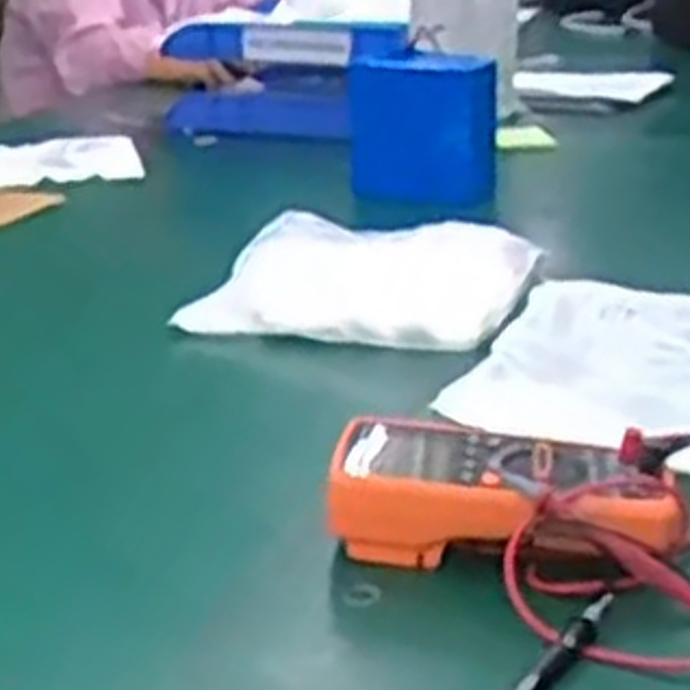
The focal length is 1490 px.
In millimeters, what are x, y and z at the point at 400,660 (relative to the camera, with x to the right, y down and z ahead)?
(27, 154, 744)

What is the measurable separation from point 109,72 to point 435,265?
948mm

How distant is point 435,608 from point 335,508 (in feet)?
0.24

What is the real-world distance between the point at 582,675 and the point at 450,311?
1.441ft

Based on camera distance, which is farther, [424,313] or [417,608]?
[424,313]

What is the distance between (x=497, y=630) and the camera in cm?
76.6

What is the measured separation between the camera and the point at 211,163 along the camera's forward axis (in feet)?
5.33

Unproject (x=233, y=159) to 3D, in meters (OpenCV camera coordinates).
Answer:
(-0.122, -0.203, 1.616)

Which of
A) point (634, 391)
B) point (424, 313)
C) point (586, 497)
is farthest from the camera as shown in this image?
point (424, 313)

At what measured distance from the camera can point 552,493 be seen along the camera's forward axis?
77.6 cm

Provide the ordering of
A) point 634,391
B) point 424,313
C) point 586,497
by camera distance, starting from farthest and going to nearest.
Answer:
point 424,313 > point 634,391 > point 586,497

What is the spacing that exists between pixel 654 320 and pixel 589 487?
0.987 ft

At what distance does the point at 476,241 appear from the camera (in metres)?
1.21

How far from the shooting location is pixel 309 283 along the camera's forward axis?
1.14 m

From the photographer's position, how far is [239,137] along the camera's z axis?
5.363ft

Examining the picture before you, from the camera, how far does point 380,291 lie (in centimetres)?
112.4

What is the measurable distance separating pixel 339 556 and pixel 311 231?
508 millimetres

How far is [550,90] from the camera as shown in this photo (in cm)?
182.8

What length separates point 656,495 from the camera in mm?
783

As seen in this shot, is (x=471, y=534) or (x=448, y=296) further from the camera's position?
(x=448, y=296)

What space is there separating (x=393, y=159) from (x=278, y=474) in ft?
2.03

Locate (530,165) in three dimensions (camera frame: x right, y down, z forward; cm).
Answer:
(19.9, -19.2, 159.1)

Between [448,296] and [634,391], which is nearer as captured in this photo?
[634,391]
